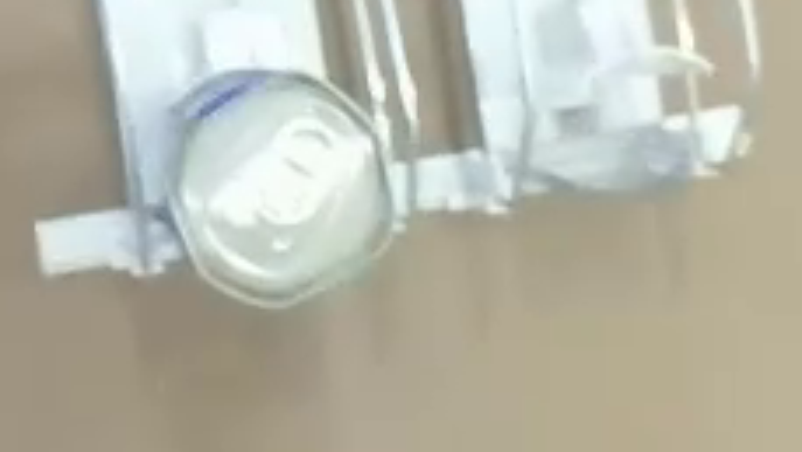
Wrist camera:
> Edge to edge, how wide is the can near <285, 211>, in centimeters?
Roughly 4.8 centimeters
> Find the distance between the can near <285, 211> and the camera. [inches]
Roughly 11.0 inches
